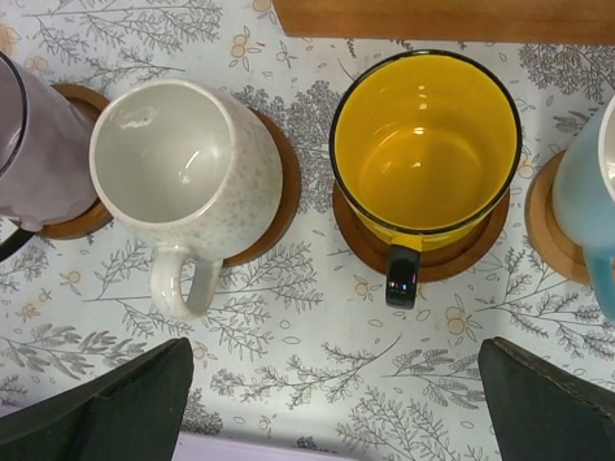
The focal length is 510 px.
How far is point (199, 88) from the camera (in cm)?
24.9
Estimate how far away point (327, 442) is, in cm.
32.5
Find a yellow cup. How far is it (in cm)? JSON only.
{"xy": [424, 140], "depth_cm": 31.6}
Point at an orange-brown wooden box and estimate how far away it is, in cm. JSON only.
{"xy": [502, 9], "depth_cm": 29.2}
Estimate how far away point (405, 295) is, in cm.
24.4
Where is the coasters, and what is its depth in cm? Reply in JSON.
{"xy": [476, 248], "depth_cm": 31.0}
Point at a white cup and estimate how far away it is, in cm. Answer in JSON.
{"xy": [171, 165], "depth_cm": 31.7}
